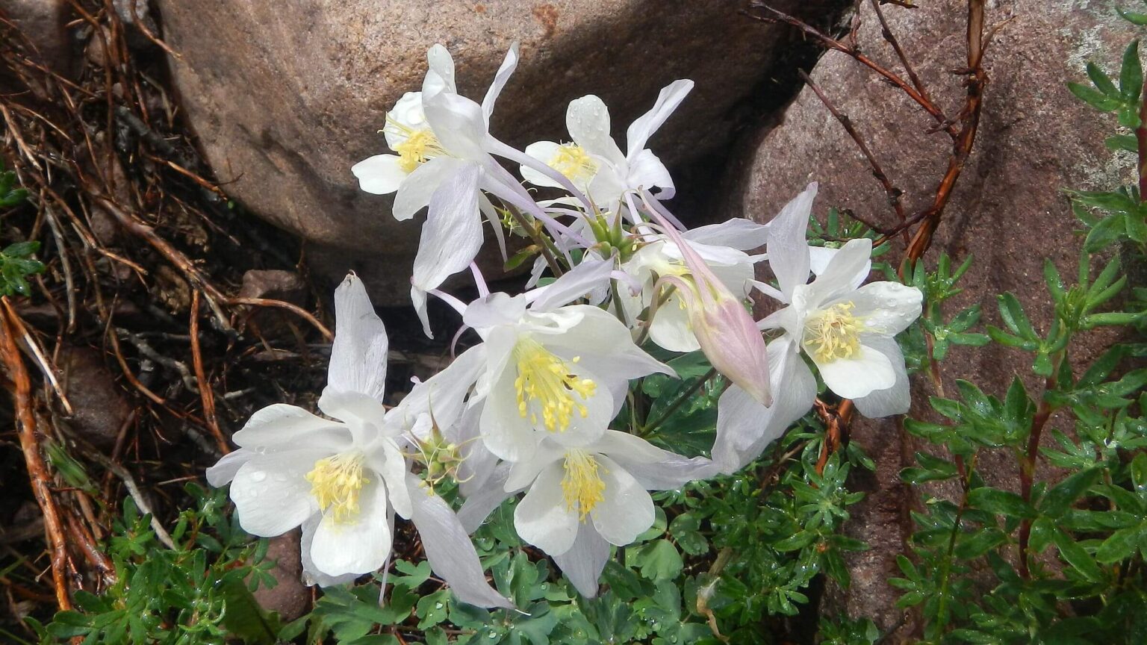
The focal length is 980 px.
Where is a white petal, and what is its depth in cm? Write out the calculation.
Position in the image: (761, 419)
Opposite edges: (717, 465), (802, 359)
Size in the image = √((802 − 717)² + (465 − 359)²) = 136 px
Physical size ≈ 3.1 cm
Depth = focal length × physical size / size in the image = 980 × 3.1 / 136 = 22.3 cm
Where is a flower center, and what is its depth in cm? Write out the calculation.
Position in the image: (548, 387)
Opposite edges: (517, 341), (570, 419)
Size in the image = √((570 − 517)² + (419 − 341)²) = 94 px
Physical size ≈ 2.0 cm
Depth = focal length × physical size / size in the image = 980 × 2.0 / 94 = 20.9 cm
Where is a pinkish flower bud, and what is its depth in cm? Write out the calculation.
Position in the image: (721, 322)
Opposite edges: (646, 202), (768, 404)
Size in the image = √((768 − 646)² + (404 − 202)²) = 236 px
Physical size ≈ 5.0 cm
Depth = focal length × physical size / size in the image = 980 × 5.0 / 236 = 20.8 cm
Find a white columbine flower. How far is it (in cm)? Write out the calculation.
Position in the image: (346, 471)
Opposite edges: (336, 292), (467, 602)
Size in the image = √((467 − 336)² + (602 − 292)²) = 337 px
Physical size ≈ 7.8 cm
Depth = focal length × physical size / size in the image = 980 × 7.8 / 337 = 22.7 cm
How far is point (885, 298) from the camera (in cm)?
23.5
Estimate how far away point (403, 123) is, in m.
0.26
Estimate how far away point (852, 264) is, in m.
0.23
